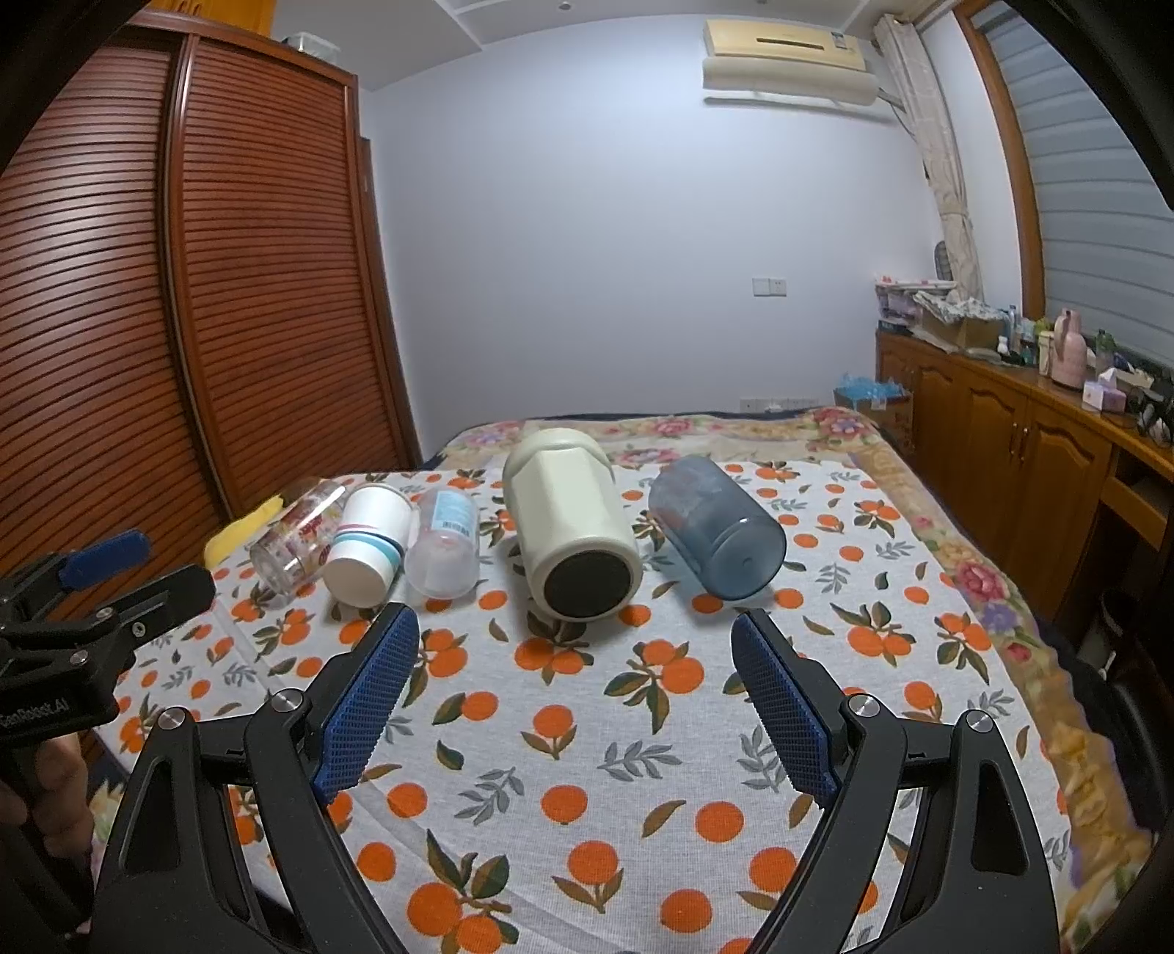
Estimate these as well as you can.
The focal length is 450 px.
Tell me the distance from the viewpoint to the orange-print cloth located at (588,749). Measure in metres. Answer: 0.19 metres
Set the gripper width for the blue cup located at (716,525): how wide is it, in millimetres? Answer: 61 millimetres
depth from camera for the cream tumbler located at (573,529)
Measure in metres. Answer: 0.25 metres
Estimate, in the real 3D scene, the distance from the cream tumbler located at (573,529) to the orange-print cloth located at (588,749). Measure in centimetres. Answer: 12 centimetres
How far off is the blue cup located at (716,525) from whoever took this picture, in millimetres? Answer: 271 millimetres
